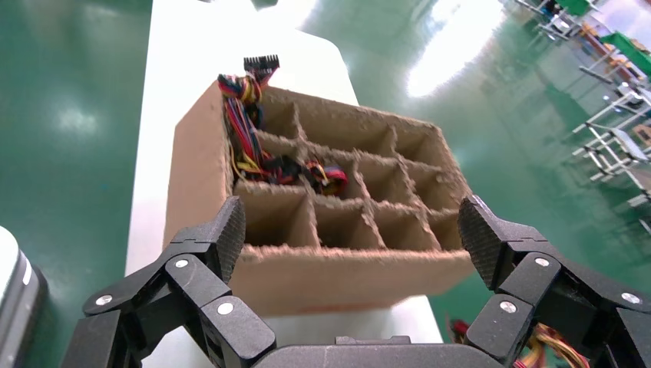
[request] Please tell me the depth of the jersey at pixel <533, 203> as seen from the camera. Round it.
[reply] I can't tell, because I don't see any jersey.
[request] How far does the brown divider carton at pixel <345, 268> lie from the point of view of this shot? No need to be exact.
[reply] 390 mm
